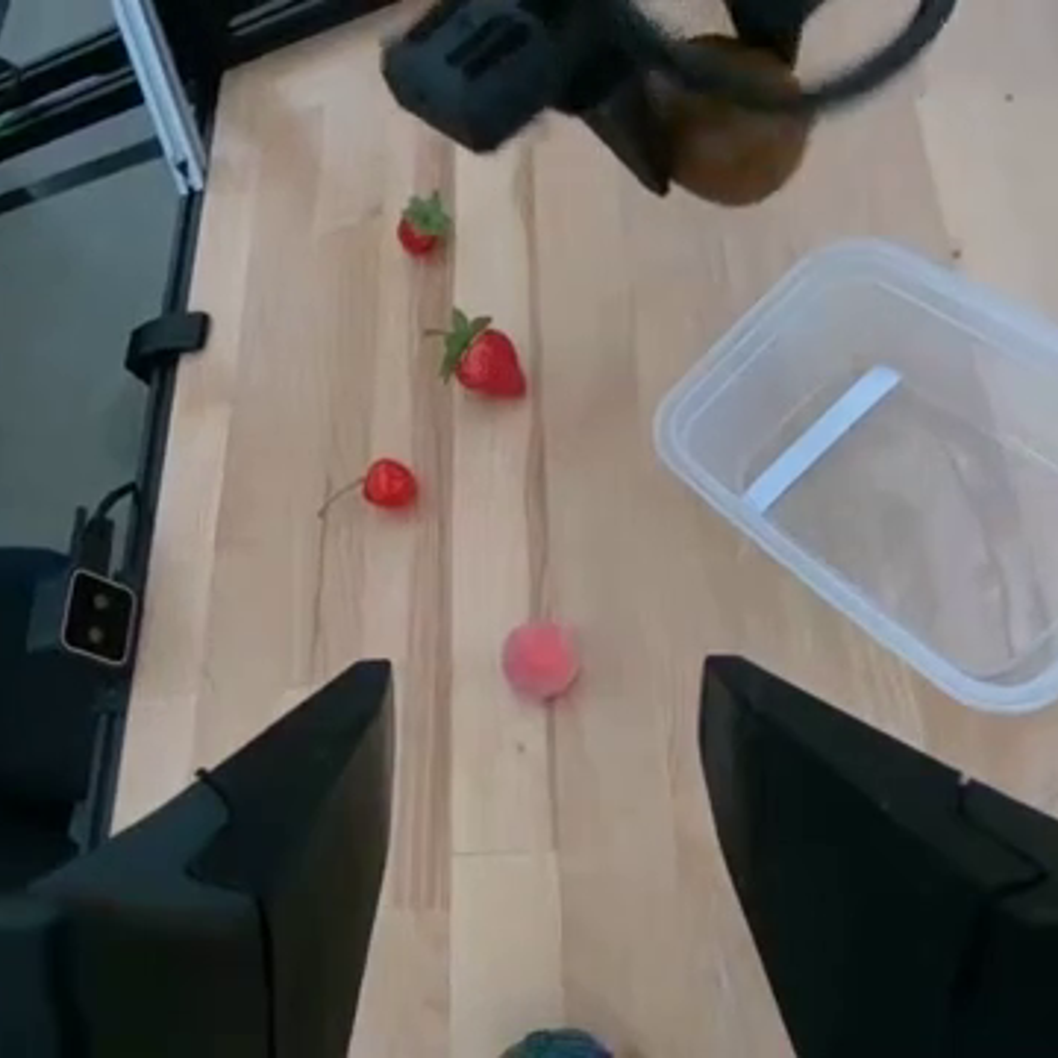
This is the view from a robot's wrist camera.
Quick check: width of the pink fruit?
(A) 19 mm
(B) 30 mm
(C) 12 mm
(B) 30 mm
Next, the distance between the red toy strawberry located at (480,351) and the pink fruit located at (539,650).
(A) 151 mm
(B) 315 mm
(A) 151 mm
